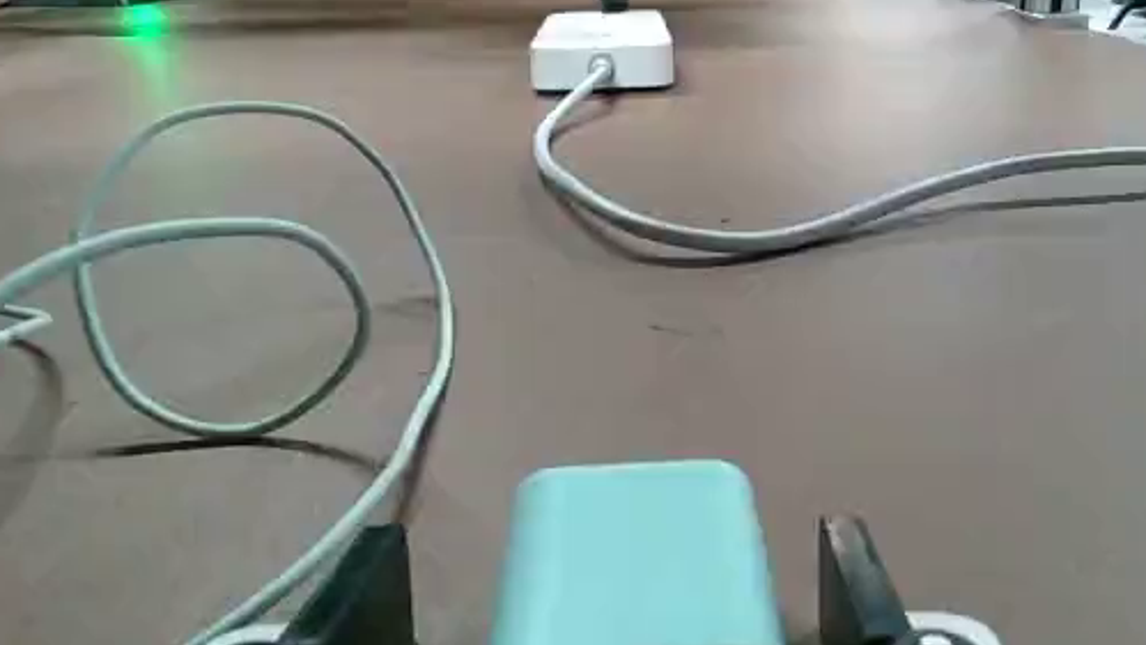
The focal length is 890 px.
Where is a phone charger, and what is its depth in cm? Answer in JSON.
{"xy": [639, 595], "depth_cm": 12.2}
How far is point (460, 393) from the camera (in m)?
0.222
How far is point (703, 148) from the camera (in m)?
0.423
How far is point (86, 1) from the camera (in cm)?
108.9
